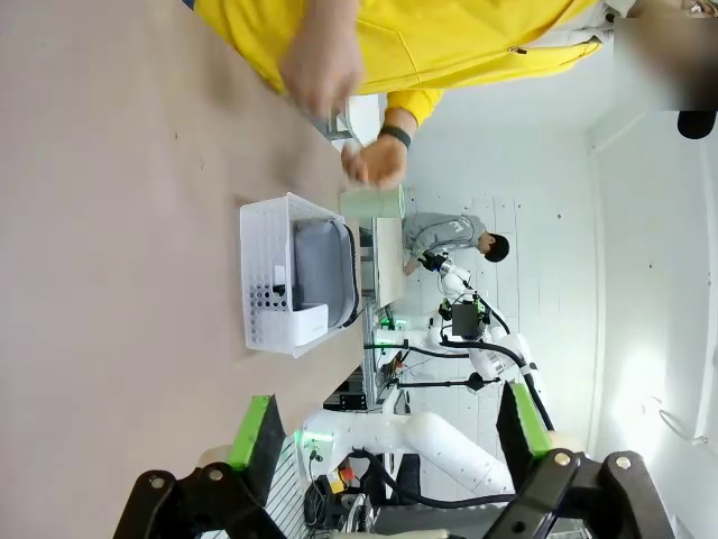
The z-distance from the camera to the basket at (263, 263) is 20.4 inches.
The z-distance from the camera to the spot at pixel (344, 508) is 47.5 inches.
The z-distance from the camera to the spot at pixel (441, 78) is 24.2 inches.
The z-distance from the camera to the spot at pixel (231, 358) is 19.6 inches.
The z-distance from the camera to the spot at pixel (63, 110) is 9.1 inches.
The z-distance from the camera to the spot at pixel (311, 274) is 27.9 inches.
